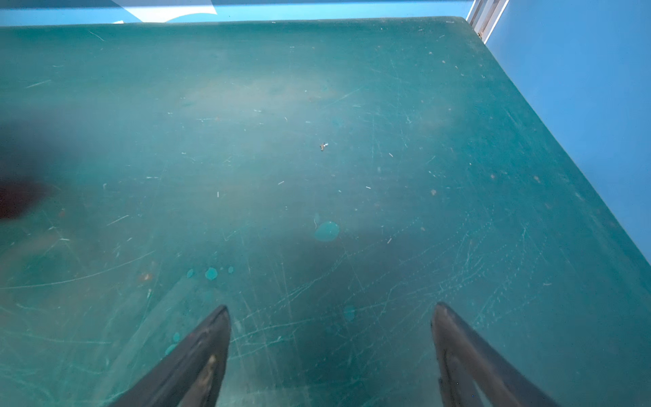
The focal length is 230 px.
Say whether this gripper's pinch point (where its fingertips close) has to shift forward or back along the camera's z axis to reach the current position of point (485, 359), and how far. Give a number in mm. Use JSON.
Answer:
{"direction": "back", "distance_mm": 27}

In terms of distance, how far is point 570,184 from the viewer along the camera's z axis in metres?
0.215

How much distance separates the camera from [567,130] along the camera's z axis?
0.266 meters

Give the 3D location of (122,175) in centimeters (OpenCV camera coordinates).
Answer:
(-18.1, -1.6, 20.5)

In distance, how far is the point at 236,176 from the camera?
0.686 feet

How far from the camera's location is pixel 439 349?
0.091 meters

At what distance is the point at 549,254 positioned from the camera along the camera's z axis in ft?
0.589

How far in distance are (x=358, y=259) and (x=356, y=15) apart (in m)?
0.373

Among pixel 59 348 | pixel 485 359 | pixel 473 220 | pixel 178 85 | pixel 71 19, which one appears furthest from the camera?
pixel 71 19

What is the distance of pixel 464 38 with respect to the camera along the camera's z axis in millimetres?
348

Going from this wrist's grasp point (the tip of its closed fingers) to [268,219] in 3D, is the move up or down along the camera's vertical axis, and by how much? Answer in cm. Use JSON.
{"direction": "up", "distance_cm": 3.1}

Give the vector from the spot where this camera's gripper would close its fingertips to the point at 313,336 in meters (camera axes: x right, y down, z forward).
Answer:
(-0.007, 0.035, 0.052)

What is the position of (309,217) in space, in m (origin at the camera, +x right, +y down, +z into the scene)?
(-0.012, 0.018, 0.191)

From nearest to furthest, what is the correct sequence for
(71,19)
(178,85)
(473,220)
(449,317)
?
(449,317)
(473,220)
(178,85)
(71,19)

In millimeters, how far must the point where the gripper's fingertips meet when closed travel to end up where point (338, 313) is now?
65

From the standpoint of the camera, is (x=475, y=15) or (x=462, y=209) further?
(x=475, y=15)

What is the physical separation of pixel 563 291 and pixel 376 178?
155 mm

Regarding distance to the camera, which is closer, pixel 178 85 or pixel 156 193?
pixel 156 193

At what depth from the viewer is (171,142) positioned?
226 millimetres

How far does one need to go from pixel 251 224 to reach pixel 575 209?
281mm

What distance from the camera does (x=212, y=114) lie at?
0.249 m

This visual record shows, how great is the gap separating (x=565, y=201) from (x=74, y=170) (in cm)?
44.4

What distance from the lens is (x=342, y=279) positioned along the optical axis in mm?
166

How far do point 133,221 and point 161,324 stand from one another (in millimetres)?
82

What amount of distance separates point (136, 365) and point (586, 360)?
27.8cm

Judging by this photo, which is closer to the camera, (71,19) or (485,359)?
(485,359)

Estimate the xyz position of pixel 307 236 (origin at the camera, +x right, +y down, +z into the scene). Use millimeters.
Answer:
(-13, 31, 182)
